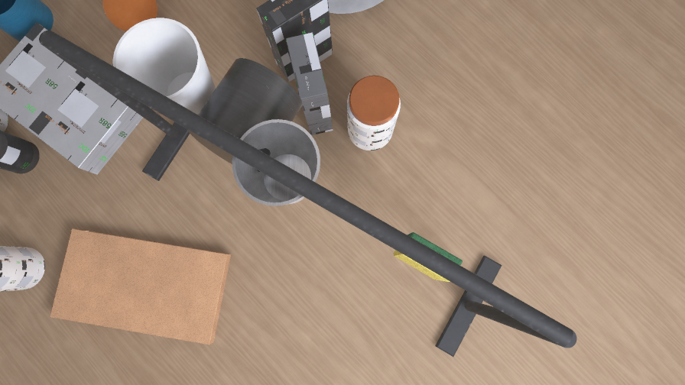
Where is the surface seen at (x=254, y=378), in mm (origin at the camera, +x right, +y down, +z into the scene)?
(-135, 287, 723)

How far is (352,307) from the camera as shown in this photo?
737 mm

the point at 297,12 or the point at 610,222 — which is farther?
the point at 610,222

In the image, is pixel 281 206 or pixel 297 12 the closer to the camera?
pixel 297 12

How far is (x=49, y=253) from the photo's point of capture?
760 millimetres

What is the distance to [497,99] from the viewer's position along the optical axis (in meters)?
0.786

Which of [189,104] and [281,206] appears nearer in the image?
[189,104]

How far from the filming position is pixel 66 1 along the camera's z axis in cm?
82.9

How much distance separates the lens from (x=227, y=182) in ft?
2.534

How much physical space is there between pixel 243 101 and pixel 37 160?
1.692ft

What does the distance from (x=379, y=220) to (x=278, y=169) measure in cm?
10.0

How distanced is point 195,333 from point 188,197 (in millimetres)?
216

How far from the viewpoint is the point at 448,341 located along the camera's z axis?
71.5 centimetres

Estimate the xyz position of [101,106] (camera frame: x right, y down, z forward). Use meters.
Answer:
(-0.380, -0.136, 0.739)

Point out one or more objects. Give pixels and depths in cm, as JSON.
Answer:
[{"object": "cup", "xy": [166, 61], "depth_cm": 53.1}, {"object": "mug", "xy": [248, 101], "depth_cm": 47.1}, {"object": "box", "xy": [63, 105], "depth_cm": 74.0}]

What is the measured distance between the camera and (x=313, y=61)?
0.620 m

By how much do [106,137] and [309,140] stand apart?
0.447 meters

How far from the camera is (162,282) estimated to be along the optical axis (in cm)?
72.6
